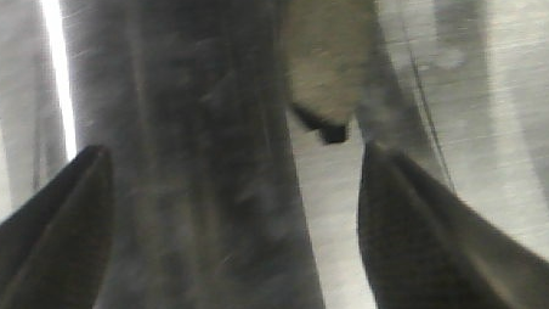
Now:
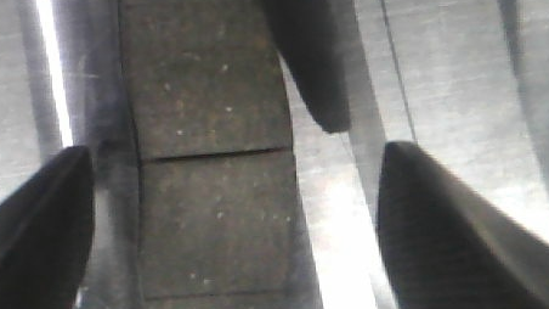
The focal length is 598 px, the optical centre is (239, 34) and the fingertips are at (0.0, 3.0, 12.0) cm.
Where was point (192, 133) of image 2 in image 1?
out of view
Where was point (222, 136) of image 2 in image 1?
out of view
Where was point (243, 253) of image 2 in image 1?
[344, 37]
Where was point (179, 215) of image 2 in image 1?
[307, 15]
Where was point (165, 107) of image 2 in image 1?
out of view
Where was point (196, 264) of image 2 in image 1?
[317, 43]
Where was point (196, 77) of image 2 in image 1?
out of view
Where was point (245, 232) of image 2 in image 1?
[345, 25]
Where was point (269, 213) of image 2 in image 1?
[358, 14]
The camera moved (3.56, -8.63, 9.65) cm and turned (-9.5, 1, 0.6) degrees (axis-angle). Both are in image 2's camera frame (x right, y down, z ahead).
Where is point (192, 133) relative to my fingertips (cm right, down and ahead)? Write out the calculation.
Match in image 1: out of view, so can't triangulate
Depth ≈ 13.1 cm
Right of the camera = (x - centre x) * depth / focal length = (192 - 239) * 13.1 / 598 = -1.0 cm
Down from the camera = (y - centre y) * depth / focal length = (133 - 34) * 13.1 / 598 = 2.2 cm
From the fingertips = (right, down, depth) - fingertips = (-1.0, 2.2, 13.1) - (0.0, 3.0, 12.0) = (-1.0, -0.8, 1.1) cm
Is that point where the fingertips would close? maybe
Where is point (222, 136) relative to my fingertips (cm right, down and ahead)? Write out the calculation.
Match in image 1: out of view, so can't triangulate
Depth ≈ 13.2 cm
Right of the camera = (x - centre x) * depth / focal length = (222 - 239) * 13.2 / 598 = -0.4 cm
Down from the camera = (y - centre y) * depth / focal length = (136 - 34) * 13.2 / 598 = 2.3 cm
From the fingertips = (right, down, depth) - fingertips = (-0.4, 2.3, 13.2) - (0.0, 3.0, 12.0) = (-0.4, -0.7, 1.2) cm
Is that point where the fingertips would close? maybe
